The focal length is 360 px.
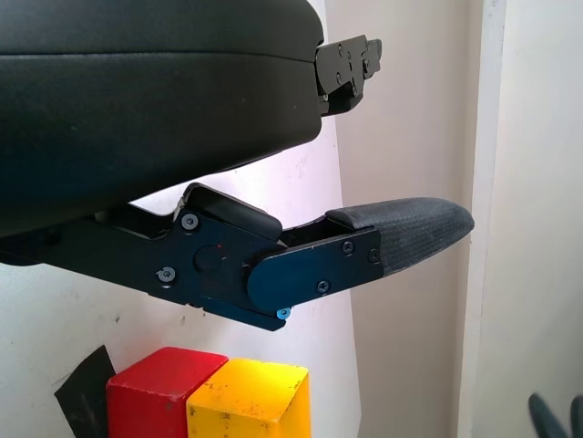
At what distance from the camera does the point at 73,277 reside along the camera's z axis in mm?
144

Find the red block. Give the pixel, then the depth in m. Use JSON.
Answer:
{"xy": [159, 392], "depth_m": 0.145}

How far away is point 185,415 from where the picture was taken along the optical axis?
0.145 m

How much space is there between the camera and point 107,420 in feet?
0.514
